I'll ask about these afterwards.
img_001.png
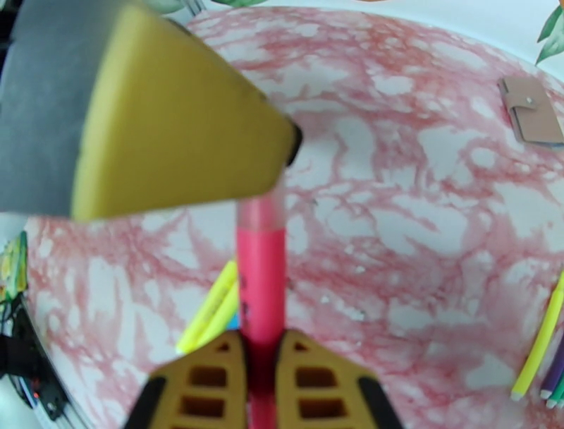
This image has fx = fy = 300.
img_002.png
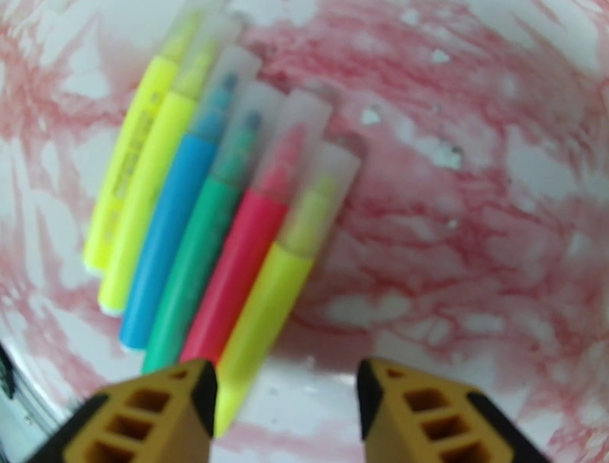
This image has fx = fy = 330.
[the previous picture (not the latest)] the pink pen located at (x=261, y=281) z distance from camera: 0.08 m
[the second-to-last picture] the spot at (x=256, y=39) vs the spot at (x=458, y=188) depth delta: 0.20 m
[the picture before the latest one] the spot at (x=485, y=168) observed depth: 0.22 m
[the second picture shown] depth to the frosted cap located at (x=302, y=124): 0.10 m
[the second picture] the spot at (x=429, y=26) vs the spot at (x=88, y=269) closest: the spot at (x=429, y=26)
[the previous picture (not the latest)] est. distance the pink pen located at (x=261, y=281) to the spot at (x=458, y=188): 0.23 m
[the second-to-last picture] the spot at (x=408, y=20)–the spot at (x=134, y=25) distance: 0.47 m
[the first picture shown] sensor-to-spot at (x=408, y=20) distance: 0.35 m
